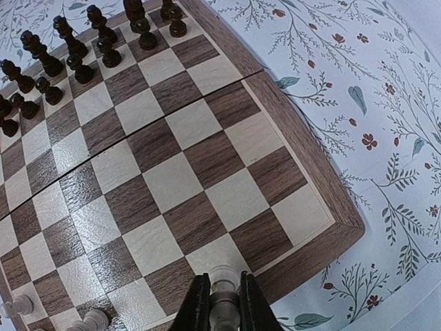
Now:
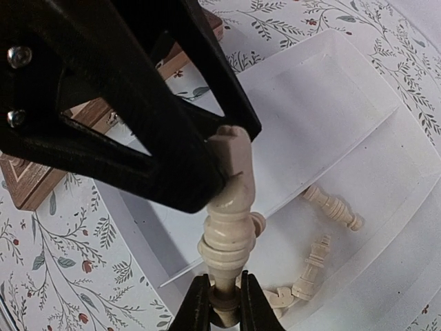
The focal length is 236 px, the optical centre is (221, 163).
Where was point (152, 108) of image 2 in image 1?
moved
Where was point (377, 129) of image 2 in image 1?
out of view
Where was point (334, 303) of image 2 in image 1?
out of view
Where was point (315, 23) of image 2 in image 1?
[436, 212]
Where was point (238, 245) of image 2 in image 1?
moved
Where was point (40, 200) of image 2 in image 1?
out of view
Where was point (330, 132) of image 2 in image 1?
out of view
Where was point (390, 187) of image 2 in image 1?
out of view
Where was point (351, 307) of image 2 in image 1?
out of view
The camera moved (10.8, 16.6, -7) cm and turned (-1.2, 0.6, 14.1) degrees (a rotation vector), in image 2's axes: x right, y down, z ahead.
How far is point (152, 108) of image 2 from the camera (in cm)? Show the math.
Match in image 1: it moved, so can't triangulate
Depth by eye ~ 4.6 cm
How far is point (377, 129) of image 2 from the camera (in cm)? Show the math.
Match in image 1: out of view, so can't triangulate
Depth by eye ~ 20.1 cm
